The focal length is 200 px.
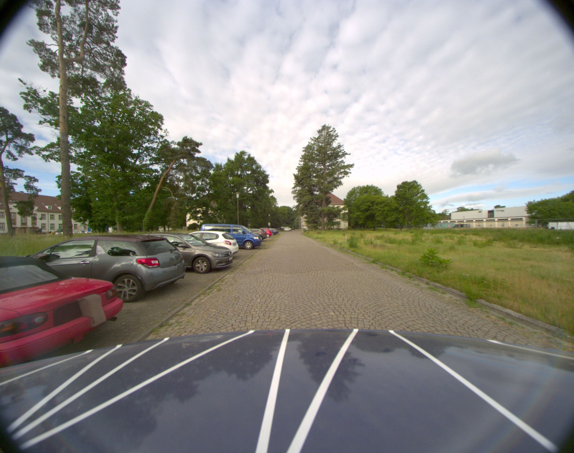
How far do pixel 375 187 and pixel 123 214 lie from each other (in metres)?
77.1

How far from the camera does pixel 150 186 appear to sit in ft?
141

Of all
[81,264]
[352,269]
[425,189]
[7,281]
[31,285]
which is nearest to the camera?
[7,281]

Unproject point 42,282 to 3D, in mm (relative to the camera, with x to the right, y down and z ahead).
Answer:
(-3598, 790, 2957)

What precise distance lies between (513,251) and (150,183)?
50403 mm

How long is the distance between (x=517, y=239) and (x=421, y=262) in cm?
1476

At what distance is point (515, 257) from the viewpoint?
365 inches

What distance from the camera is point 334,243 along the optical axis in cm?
1731

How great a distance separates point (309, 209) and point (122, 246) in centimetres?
5270

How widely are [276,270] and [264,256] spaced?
430 centimetres

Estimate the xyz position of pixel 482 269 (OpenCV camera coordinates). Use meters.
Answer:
(6.72, 1.42, 6.95)

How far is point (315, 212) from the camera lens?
5590 centimetres

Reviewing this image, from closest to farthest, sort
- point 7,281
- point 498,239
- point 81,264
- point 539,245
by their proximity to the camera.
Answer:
point 7,281, point 81,264, point 539,245, point 498,239

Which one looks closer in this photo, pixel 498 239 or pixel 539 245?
pixel 539 245

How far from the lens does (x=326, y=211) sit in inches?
1959

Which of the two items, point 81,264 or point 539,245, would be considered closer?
point 81,264

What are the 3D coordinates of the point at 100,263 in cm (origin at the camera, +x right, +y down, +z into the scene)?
(-405, 75, 435)

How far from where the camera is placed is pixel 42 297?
8.77 ft

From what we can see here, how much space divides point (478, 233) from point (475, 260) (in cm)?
2540

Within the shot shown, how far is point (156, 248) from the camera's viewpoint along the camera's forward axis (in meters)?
5.00

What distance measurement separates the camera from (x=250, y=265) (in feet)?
30.9

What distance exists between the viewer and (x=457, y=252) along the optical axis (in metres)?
11.3

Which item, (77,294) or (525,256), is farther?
(525,256)
